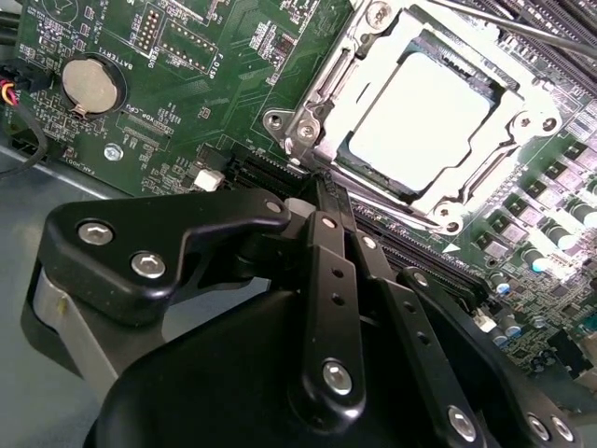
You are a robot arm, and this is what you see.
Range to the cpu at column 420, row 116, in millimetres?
139 millimetres

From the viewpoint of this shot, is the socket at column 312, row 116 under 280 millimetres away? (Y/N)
Y

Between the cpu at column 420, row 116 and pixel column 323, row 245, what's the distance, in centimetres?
6.9 centimetres

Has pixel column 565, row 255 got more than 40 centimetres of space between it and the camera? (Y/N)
N

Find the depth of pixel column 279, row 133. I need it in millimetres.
150 millimetres

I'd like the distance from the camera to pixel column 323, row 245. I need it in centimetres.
10.6 centimetres

